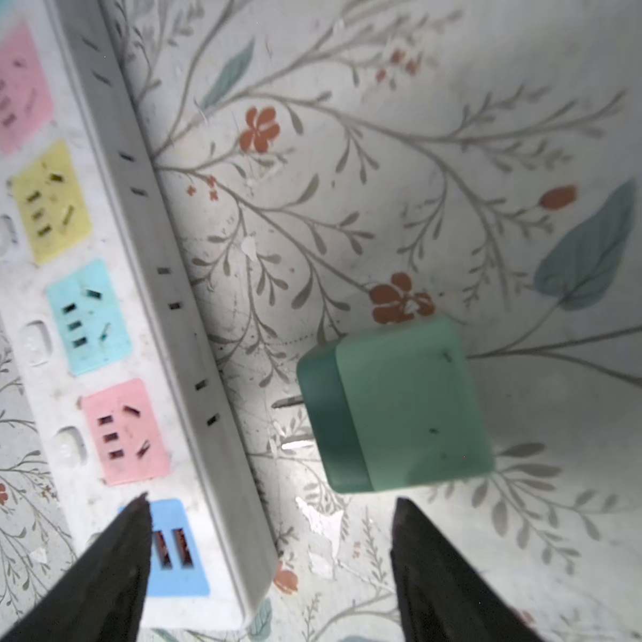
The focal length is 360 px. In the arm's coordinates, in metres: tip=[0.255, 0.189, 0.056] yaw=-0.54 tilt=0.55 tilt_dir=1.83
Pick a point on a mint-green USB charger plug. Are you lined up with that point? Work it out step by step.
Mint-green USB charger plug: pixel (385, 382)
Where the gripper would land: (318, 443)
Offset right in the image ≈ 0.026 m
Offset up in the image ≈ 0.032 m
Image right, in the arm's axes = (cos(yaw), sin(yaw)) = (cos(-0.54), sin(-0.54)) = (0.858, -0.514)
Image up, in the arm's axes = (-sin(yaw), cos(yaw)) = (0.514, 0.858)
Move = offset right × image right + offset up × image up = 0.026 × (0.858, -0.514) + 0.032 × (0.514, 0.858) = (0.039, 0.014) m
Goal = tip + move = (0.255, 0.189) + (0.039, 0.014) = (0.294, 0.203) m
Length of the move = √(0.039² + 0.014²) = 0.041 m
Lined up (within 0.02 m)? 0.041 ≥ 0.02, so no
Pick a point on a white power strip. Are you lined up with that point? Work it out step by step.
White power strip: pixel (214, 553)
Where the gripper would land: (318, 443)
Offset right in the image ≈ -0.029 m
Offset up in the image ≈ -0.030 m
Image right, in the arm's axes = (cos(yaw), sin(yaw)) = (cos(-0.54), sin(-0.54)) = (0.858, -0.514)
Image up, in the arm's axes = (-sin(yaw), cos(yaw)) = (0.514, 0.858)
Move = offset right × image right + offset up × image up = -0.029 × (0.858, -0.514) + (-0.030) × (0.514, 0.858) = (-0.040, -0.011) m
Goal = tip + move = (0.255, 0.189) + (-0.040, -0.011) = (0.215, 0.178) m
Length of the move = √((-0.040)² + (-0.011)²) = 0.041 m
Lined up (within 0.02 m)? 0.041 ≥ 0.02, so no
